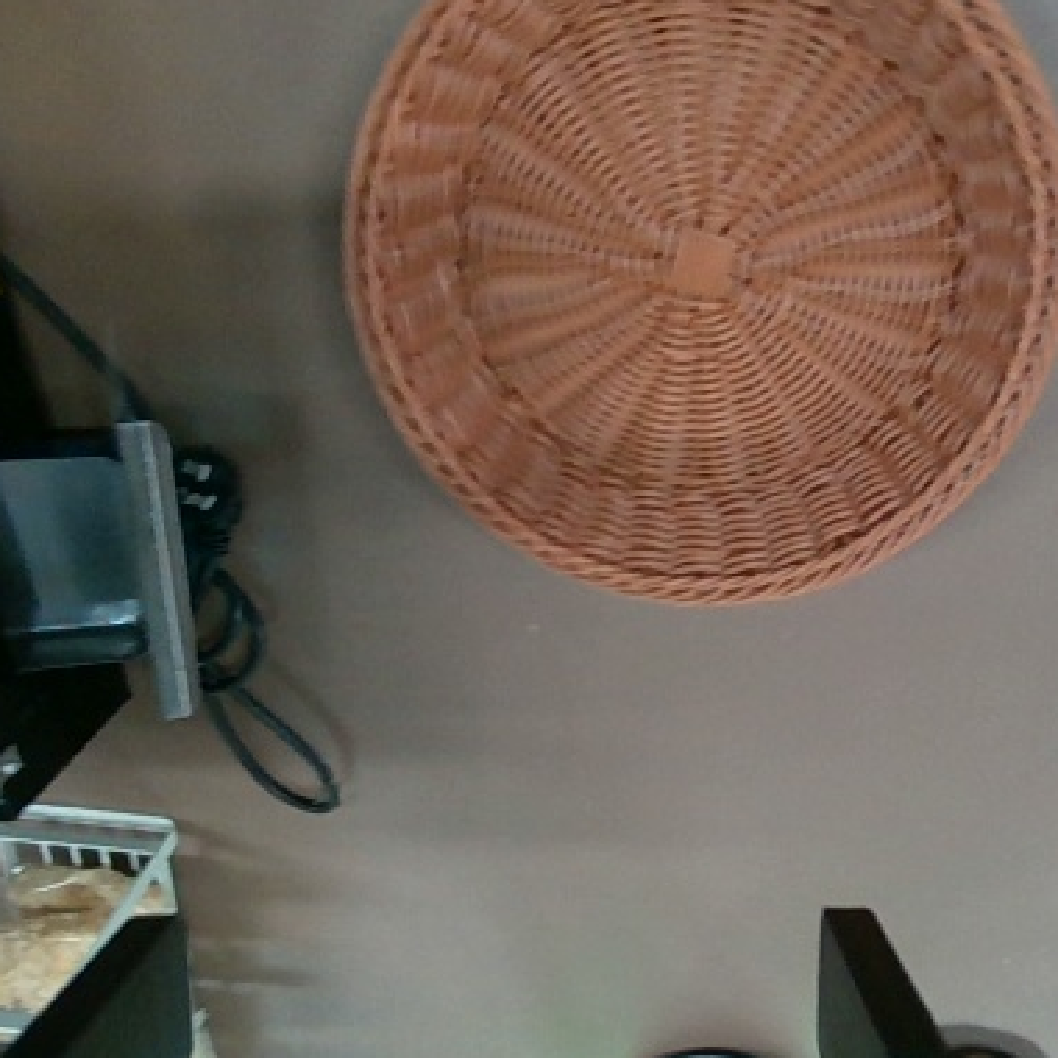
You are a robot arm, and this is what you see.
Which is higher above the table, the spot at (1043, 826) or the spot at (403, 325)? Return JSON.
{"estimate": "spot at (403, 325)"}

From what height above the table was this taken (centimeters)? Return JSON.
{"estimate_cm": 49.7}

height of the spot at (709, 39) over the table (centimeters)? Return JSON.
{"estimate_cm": 1.5}

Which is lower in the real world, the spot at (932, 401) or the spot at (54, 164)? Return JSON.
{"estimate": "spot at (54, 164)"}

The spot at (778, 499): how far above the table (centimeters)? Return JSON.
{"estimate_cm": 2.2}

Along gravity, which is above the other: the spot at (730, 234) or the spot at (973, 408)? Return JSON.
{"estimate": "spot at (973, 408)"}

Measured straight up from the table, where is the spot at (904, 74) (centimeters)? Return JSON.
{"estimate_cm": 2.2}

